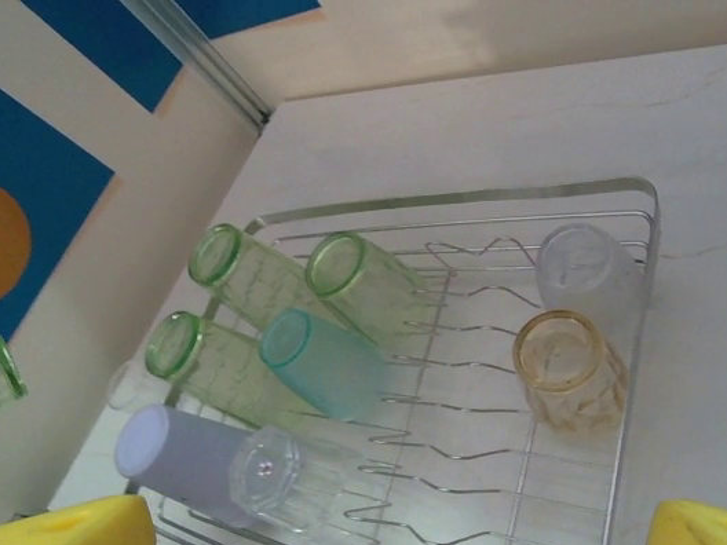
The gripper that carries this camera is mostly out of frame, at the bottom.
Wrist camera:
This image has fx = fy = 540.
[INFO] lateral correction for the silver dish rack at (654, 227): Right
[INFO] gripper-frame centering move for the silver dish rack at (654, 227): Right 8.2 inches, down 2.0 inches
